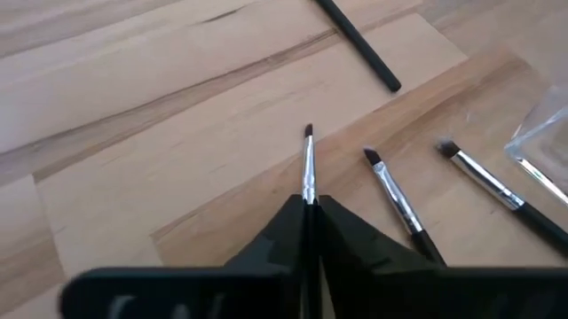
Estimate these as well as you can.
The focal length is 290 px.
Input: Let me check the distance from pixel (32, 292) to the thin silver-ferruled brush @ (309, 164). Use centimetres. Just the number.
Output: 9.7
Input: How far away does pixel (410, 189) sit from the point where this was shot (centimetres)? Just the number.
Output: 10.3
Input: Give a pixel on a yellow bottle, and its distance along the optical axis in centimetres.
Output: not visible
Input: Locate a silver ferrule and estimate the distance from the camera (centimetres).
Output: (309, 197), 10.2 centimetres
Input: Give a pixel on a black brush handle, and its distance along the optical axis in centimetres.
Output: (360, 44), 12.5 centimetres
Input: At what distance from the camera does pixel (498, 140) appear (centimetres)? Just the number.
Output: 11.1
